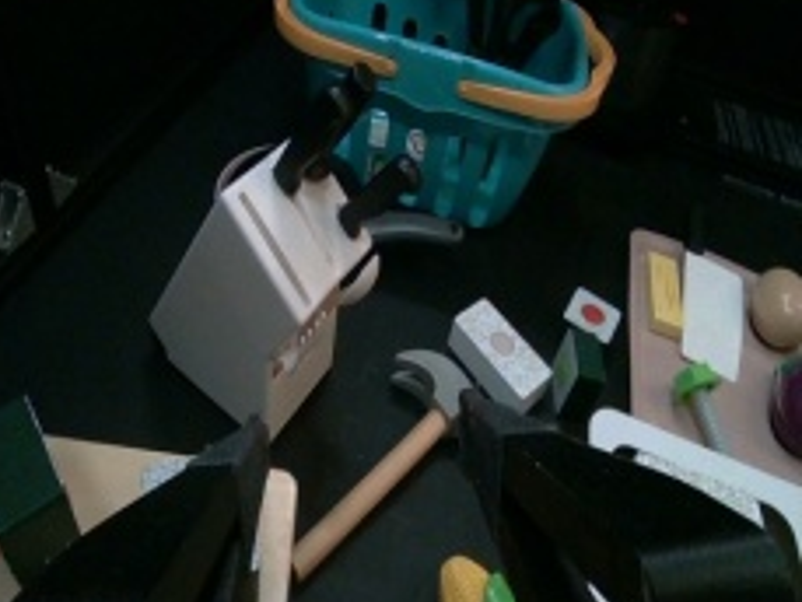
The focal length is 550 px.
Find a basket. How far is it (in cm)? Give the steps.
Position in the image: (478, 131)
Edges: (275, 7), (553, 132)
Size in pixels = √((553 − 275)² + (132 − 7)²) = 305 px
Real size ≈ 24.2 cm
Distance = focal length × real size / size in pixels = 550 × 24.2 / 305 = 43.6 cm
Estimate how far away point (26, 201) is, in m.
0.423
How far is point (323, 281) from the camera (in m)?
0.301
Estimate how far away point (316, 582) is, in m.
0.332
